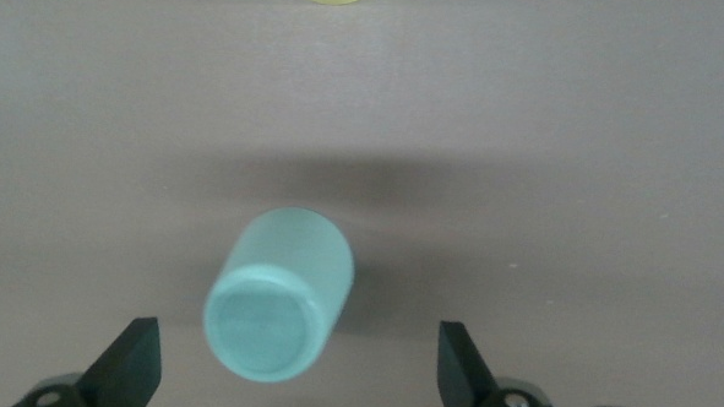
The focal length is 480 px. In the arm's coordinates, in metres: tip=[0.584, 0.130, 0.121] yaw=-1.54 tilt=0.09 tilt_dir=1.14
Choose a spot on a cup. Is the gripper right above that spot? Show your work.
Cup: at (278, 291)
Where the gripper would land: (320, 280)
Error right in the picture ≈ -0.017 m
Error up in the picture ≈ -0.001 m
Picture right, in the arm's axes = (cos(yaw), sin(yaw)) = (cos(-1.54), sin(-1.54)) = (0.031, -1.000)
Picture up, in the arm's axes = (-sin(yaw), cos(yaw)) = (1.000, 0.031)
Move = error right × picture right + error up × picture up = -0.017 × (0.031, -1.000) + (-0.001) × (1.000, 0.031) = (-0.002, 0.017) m
New position = tip + move = (0.584, 0.130) + (-0.002, 0.017) = (0.582, 0.147) m
Distance to move = √((-0.002)² + 0.017²) = 0.017 m
Lined up (within 0.02 m)? 0.017 < 0.02, so yes
